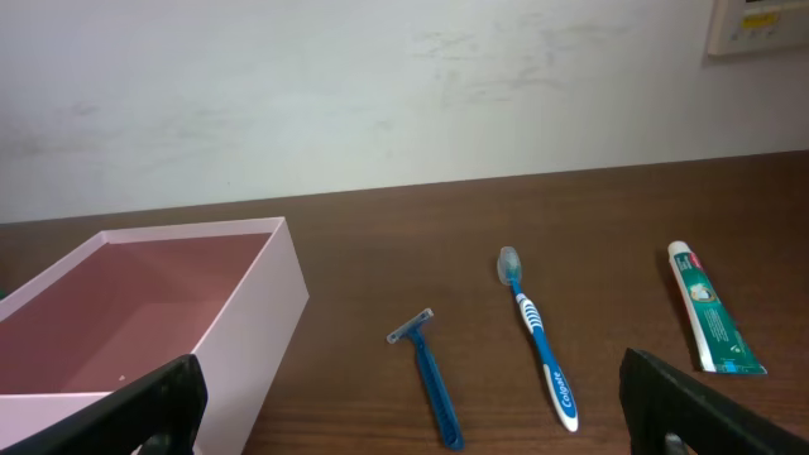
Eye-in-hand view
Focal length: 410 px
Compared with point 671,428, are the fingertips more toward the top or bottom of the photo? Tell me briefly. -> The fingertips are nearer the top of the photo than point 671,428.
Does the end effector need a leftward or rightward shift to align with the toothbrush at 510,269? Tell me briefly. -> Right!
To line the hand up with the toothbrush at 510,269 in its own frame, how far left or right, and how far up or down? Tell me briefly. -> Shift 4.0 inches to the right and 5.0 inches down.
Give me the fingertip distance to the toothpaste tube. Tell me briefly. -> The toothpaste tube is 11.4 inches away.
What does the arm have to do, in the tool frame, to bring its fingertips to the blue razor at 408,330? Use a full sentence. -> It's 0.2 inches to the right, 6.0 inches down and 8.1 inches forward in the gripper's frame.
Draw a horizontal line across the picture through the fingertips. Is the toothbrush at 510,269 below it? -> No.
